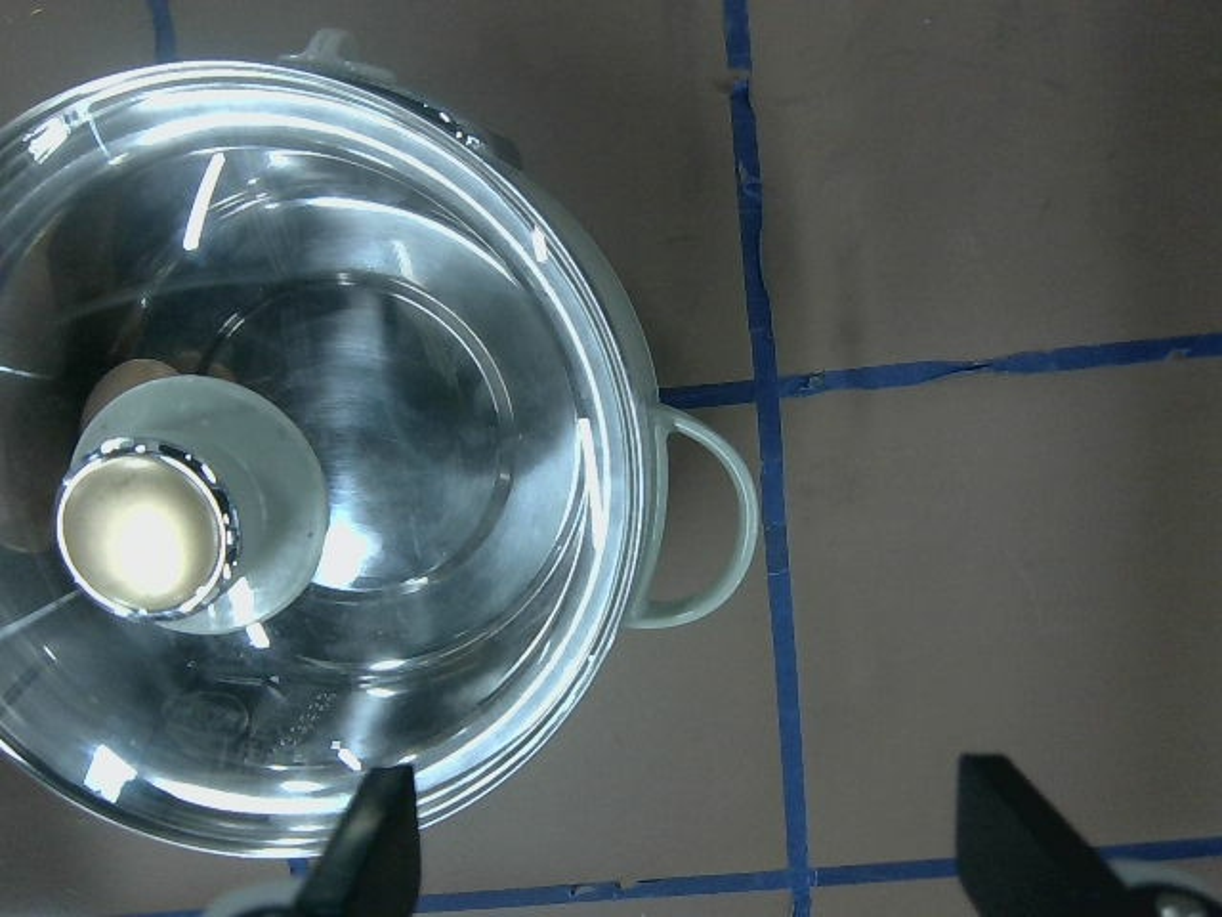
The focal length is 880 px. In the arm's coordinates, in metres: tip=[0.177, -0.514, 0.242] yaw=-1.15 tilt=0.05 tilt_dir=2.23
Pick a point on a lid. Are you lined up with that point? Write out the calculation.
Lid: pixel (264, 230)
Where the gripper would land: (672, 598)
Offset right in the picture ≈ -0.146 m
Offset up in the picture ≈ 0.126 m
Picture right, in the arm's axes = (cos(yaw), sin(yaw)) = (cos(-1.15), sin(-1.15)) = (0.408, -0.913)
Picture up, in the arm's axes = (-sin(yaw), cos(yaw)) = (0.913, 0.408)
Move = offset right * picture right + offset up * picture up = -0.146 * (0.408, -0.913) + 0.126 * (0.913, 0.408) = (0.055, 0.185) m
New position = tip + move = (0.177, -0.514) + (0.055, 0.185) = (0.232, -0.329) m
Distance to move = sqrt(0.055^2 + 0.185^2) = 0.193 m
Lined up (within 0.02 m)? 0.193 >= 0.02, so no
